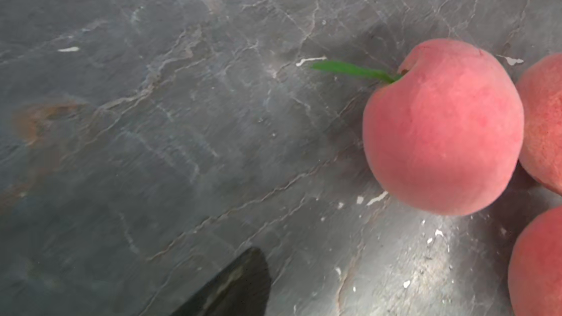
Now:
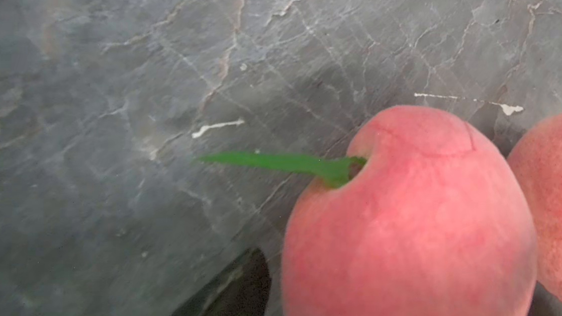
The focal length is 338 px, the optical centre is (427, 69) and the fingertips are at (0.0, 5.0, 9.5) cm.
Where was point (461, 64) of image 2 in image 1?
[473, 25]
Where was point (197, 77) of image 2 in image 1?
[296, 28]
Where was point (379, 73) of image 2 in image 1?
[413, 29]
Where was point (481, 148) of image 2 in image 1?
[486, 56]
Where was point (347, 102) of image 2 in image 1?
[392, 49]
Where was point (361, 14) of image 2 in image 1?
out of view
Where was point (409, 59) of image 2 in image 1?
[435, 21]
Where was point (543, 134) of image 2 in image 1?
[535, 68]
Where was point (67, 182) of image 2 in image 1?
[229, 87]
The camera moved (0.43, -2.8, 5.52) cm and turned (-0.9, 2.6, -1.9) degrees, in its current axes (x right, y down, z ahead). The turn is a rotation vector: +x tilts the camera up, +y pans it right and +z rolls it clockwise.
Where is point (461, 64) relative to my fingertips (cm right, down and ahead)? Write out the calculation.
In image 1: (473, 25)
Lens distortion: small, but non-square pixels can throw off triangulation
Depth ≈ 17.4 cm
Right of the camera = (x - centre x) × depth / focal length = (461 - 427) × 17.4 / 338 = 1.8 cm
Down from the camera = (y - centre y) × depth / focal length = (64 - 69) × 17.4 / 338 = -0.3 cm
Offset = (right, down, depth) - fingertips = (1.8, -0.3, 17.4) - (0.0, 5.0, 9.5) = (1.8, -5.3, 7.9) cm
Is that point where the fingertips would close? no
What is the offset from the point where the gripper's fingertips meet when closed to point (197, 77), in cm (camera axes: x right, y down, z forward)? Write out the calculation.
In image 1: (296, 28)
Lens distortion: small
With the camera's turn undone = (296, 28) rotated by (0.9, -2.6, 1.9) degrees = (279, 17)
Parallax in x = 279 - 197 = 82 px
Pixels from centre = 279 - 427 = -148 px
Depth = (focal length × move right - pixels from centre × move ahead) / parallax = (338 × 0.43 - (-148) × 5.52) / 82 = (145.34 - (-816.96)) / 82 = 962.3 / 82 = 11.7 cm
Right of the camera = (x - centre x) × depth / focal length = (197 - 427) × 11.7 / 338 = -8.0 cm
Down from the camera = (y - centre y) × depth / focal length = (77 - 69) × 11.7 / 338 = 0.3 cm
Offset = (right, down, depth) - fingertips = (-8.0, 0.3, 11.7) - (0.0, 5.0, 9.5) = (-8.0, -4.7, 2.2) cm
Is that point where the fingertips would close? no
